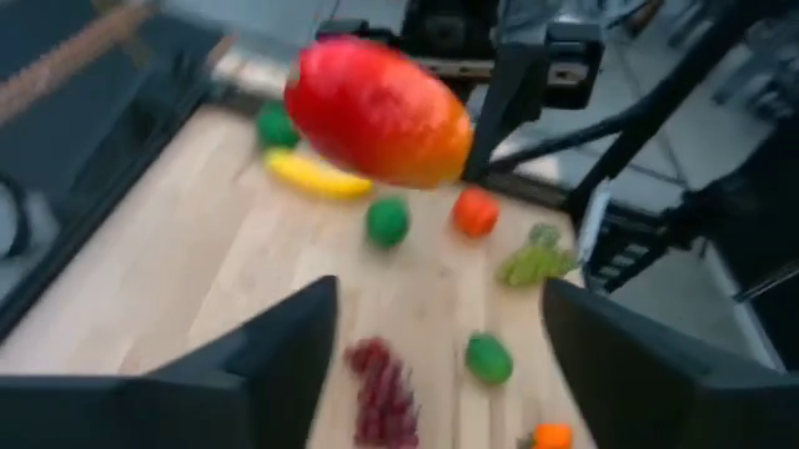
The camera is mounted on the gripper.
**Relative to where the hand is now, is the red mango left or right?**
It's left for the red mango.

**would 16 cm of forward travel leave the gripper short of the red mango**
No.

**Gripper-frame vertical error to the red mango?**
Looks like 4.2 cm up.

